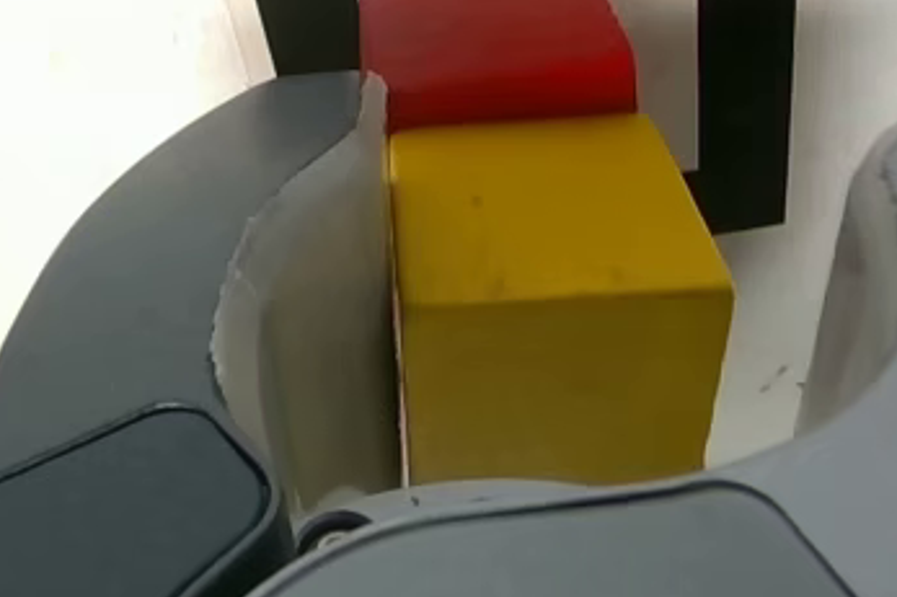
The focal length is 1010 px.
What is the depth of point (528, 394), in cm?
12.5
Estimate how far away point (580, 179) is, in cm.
13.6
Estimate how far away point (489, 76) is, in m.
0.149
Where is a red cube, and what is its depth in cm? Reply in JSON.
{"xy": [492, 42], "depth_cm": 15.7}
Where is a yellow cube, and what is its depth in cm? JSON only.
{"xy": [551, 293], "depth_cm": 11.9}
